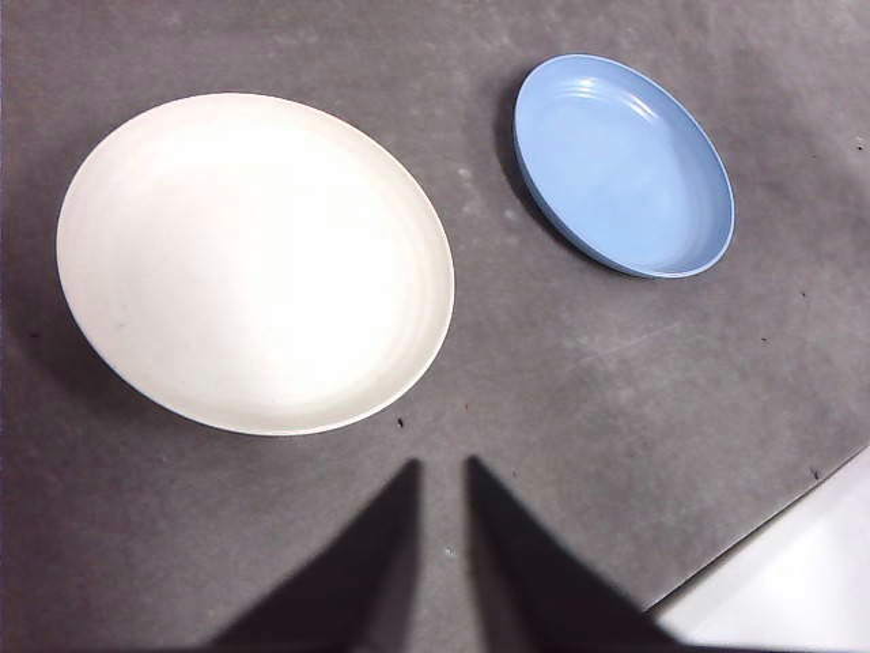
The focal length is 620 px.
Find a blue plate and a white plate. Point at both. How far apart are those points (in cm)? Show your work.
Blue plate: pixel (624, 163), depth ~ 50.0 cm
White plate: pixel (256, 260), depth ~ 34.5 cm
Difference in the image plane ~ 26.8 cm
Depth difference = 50.0 - 34.5 = 15.5 cm
Straight-line distance = sqrt(difference in the image plane**2 + depth difference**2) = sqrt(26.8**2 + 15.5**2) = 31.0 cm
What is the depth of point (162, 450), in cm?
29.1
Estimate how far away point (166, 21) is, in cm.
38.5
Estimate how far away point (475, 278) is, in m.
0.403
